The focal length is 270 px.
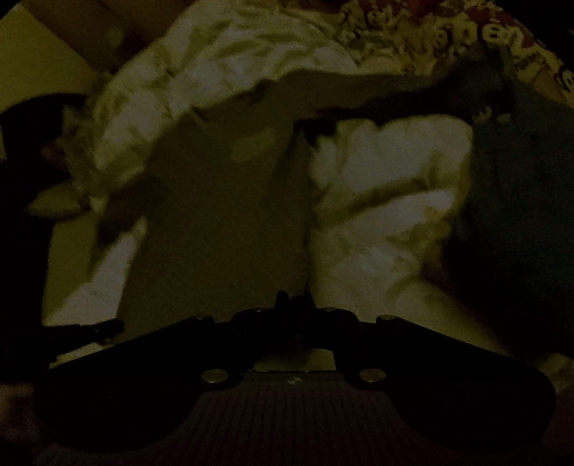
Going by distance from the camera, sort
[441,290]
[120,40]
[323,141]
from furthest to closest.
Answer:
[120,40] → [323,141] → [441,290]

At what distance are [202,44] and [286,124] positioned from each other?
0.397 meters

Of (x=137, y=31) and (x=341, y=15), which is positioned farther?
(x=137, y=31)

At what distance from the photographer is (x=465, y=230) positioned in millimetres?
195

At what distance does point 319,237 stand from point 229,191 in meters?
0.139

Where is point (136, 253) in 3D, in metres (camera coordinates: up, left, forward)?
(-0.030, 0.276, 0.414)

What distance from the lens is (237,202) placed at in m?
0.333

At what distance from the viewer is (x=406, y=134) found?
0.291m

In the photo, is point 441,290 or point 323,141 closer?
point 441,290

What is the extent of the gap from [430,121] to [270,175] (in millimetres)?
215

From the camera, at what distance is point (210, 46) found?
0.498m

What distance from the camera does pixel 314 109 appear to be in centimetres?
35.6

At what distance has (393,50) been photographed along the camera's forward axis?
0.364m

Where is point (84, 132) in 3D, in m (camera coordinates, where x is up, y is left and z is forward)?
(0.350, 0.704, 0.647)

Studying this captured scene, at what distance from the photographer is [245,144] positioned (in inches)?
14.50

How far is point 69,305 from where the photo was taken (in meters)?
0.395

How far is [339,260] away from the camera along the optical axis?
0.277m

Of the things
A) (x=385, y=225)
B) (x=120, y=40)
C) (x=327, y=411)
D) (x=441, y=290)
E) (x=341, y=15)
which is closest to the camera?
(x=327, y=411)

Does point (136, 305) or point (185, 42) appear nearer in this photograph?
point (136, 305)

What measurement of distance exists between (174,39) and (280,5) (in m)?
0.289

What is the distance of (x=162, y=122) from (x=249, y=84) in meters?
0.204

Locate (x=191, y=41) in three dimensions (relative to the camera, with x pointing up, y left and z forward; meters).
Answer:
(0.478, 0.250, 0.496)
